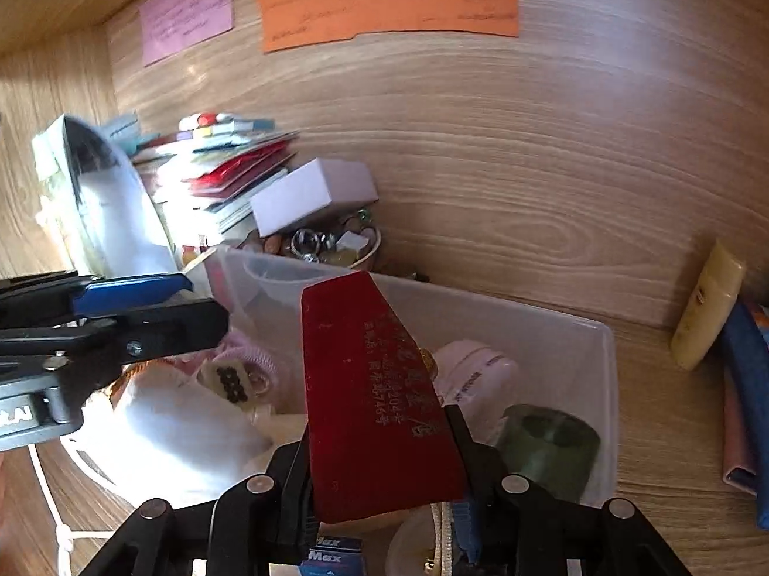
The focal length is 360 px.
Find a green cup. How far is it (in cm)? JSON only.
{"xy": [550, 448], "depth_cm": 10.7}
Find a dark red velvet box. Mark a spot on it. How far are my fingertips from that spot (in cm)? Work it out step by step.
Where the fingertips would meet: pixel (386, 427), depth: about 12.9 cm
Dark red velvet box: pixel (371, 401), depth: about 8.6 cm
Forward = object depth - fingertip depth = 8.6 - 12.9 = -4.3 cm
Right of the fingertips: about -0.4 cm
Down from the fingertips: about -1.9 cm
Distance = sqrt(forward^2 + right^2 + down^2) = sqrt((-4.3)^2 + (-0.4)^2 + (-1.9)^2) = 4.7 cm
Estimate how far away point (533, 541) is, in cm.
5.7
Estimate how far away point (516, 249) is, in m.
0.276
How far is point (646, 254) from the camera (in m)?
0.227
